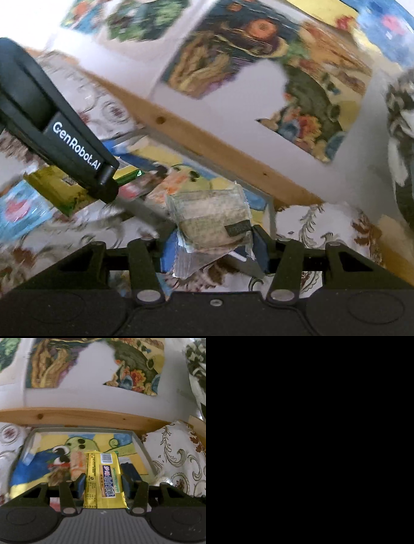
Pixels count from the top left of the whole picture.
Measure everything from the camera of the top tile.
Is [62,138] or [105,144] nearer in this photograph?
[62,138]

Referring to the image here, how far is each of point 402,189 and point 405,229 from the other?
0.386 ft

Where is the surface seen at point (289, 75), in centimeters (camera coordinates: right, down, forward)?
(22.1, -25.0, 55.2)

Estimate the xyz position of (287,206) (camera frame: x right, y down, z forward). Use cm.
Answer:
(19.1, 9.1, 51.4)

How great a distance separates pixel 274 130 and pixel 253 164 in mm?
122

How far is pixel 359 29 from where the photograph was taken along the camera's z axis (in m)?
0.477

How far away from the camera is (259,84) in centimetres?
56.8

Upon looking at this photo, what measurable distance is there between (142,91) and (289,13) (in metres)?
0.491

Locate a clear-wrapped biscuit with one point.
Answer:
(213, 218)

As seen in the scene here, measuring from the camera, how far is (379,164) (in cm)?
53.8

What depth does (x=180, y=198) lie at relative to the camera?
0.465ft

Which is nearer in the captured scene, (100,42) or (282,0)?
(282,0)

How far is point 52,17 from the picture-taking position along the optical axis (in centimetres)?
63.0

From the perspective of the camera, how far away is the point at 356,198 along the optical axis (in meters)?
0.560

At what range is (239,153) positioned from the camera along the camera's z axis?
53.0 centimetres

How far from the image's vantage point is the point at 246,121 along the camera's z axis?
585 millimetres

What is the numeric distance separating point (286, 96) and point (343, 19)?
337mm

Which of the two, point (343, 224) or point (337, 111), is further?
point (337, 111)
